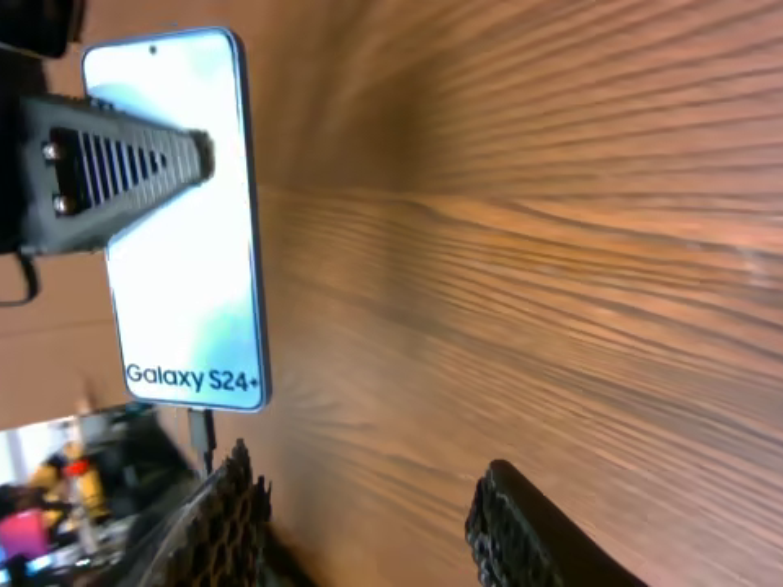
The gap from the gripper tips to the phone @ (185, 247) is around 15 cm.
